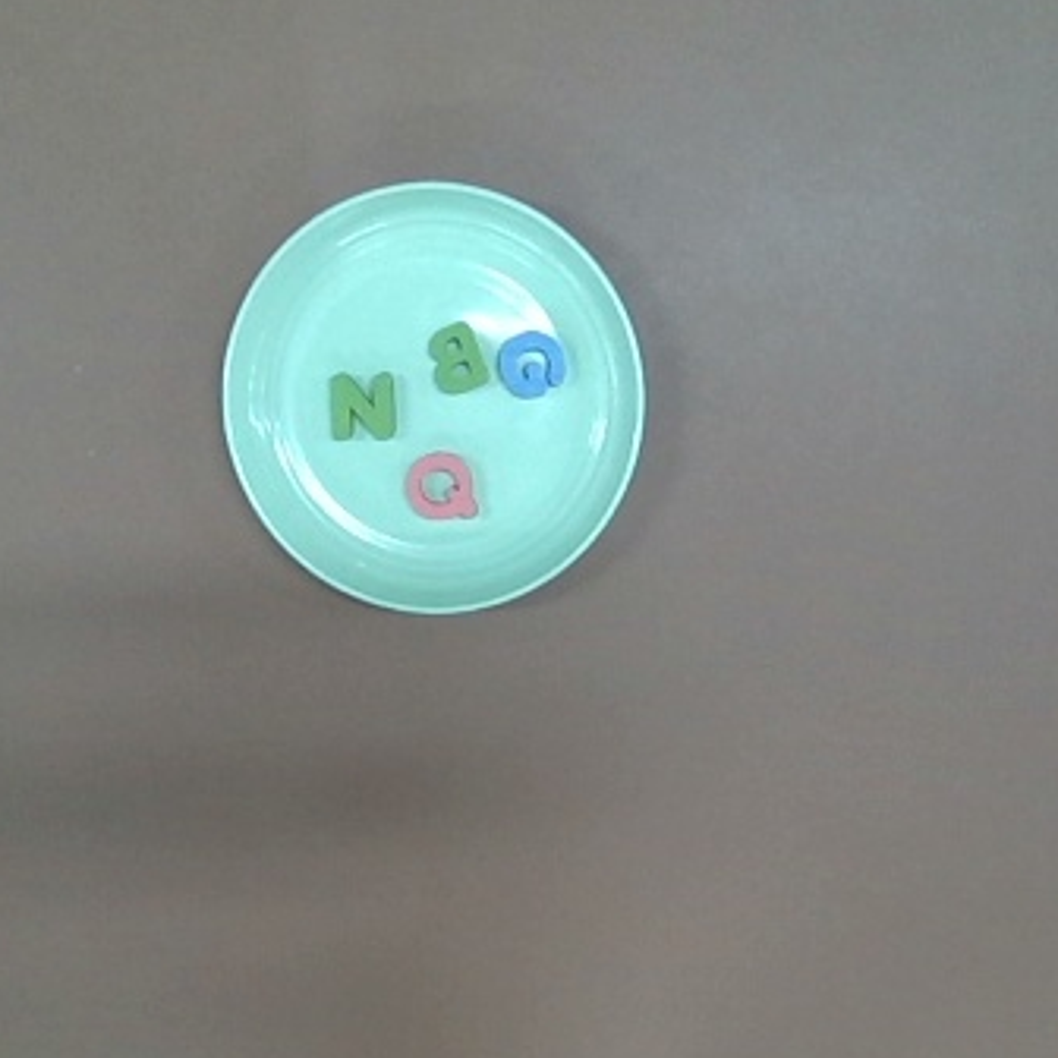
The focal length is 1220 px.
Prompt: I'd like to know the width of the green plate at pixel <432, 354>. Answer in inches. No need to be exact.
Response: 8 inches.

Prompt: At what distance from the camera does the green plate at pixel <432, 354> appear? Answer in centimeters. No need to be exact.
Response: 59 centimeters.

